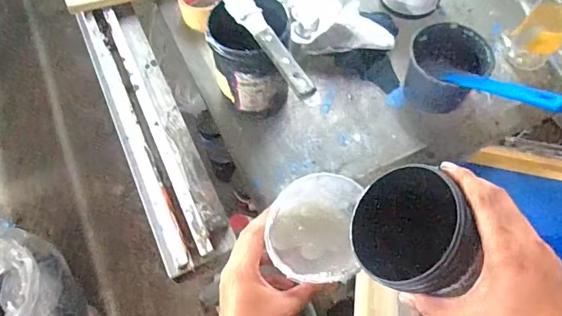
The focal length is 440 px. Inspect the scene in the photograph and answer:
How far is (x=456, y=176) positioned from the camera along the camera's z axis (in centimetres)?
36.0

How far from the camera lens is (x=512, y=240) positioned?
32.8 centimetres

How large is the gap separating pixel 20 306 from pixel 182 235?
0.766 metres

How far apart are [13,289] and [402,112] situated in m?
1.064

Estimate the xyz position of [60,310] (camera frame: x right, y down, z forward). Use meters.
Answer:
(-0.590, 0.407, 1.173)

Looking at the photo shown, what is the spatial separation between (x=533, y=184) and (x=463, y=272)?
1.599ft

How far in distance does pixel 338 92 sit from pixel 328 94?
0.61 inches

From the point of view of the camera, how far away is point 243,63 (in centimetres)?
54.8

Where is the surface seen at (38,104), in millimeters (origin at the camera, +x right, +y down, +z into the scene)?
(-840, -186, 1507)

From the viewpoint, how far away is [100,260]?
132.2cm

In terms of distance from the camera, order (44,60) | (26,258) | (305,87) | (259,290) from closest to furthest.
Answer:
(259,290)
(305,87)
(26,258)
(44,60)

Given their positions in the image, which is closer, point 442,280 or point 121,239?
point 442,280

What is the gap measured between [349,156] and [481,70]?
214 millimetres

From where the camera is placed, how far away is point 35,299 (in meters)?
1.089

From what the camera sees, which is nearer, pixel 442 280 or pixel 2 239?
pixel 442 280

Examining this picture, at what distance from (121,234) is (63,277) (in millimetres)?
214

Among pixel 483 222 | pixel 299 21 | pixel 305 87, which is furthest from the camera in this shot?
pixel 299 21

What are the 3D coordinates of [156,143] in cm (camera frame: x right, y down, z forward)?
(-17.6, -2.1, 61.9)

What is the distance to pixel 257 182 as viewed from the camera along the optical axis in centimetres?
63.0

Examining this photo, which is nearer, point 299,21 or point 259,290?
point 259,290

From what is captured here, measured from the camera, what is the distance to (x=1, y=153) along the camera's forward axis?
1.485 m

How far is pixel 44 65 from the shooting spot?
1.575 metres

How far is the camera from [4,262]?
1142 mm
